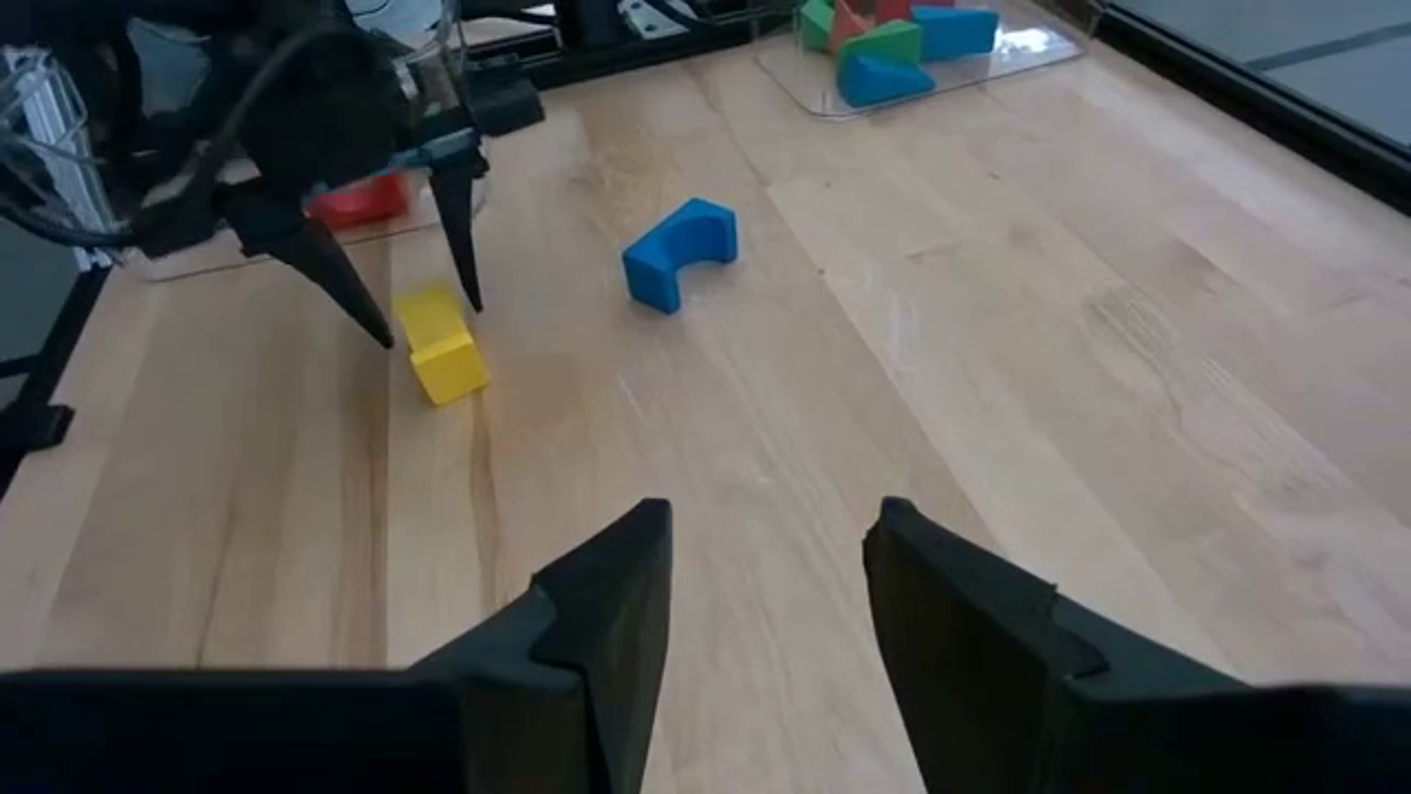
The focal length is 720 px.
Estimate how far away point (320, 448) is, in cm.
34.1
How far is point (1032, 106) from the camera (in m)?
0.485
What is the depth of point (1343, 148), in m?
0.396
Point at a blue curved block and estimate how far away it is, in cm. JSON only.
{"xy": [693, 239], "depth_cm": 39.3}
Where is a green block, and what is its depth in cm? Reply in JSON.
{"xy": [894, 40], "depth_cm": 50.6}
